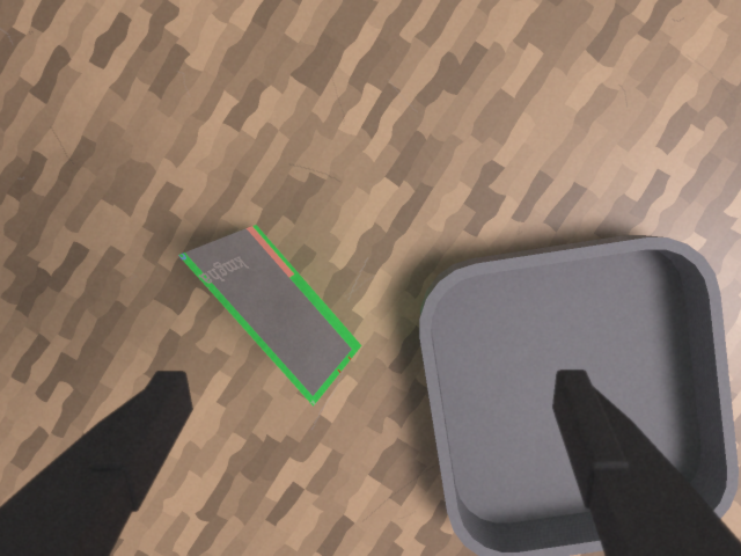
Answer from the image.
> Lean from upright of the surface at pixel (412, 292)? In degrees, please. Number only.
90
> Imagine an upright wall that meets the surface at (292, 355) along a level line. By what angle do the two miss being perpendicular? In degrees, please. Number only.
75
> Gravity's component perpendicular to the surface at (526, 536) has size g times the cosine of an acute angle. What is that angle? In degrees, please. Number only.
90
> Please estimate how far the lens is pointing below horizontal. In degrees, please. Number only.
82
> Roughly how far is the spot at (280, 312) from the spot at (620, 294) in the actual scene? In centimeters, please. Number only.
18
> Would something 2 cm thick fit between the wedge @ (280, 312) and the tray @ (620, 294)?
yes
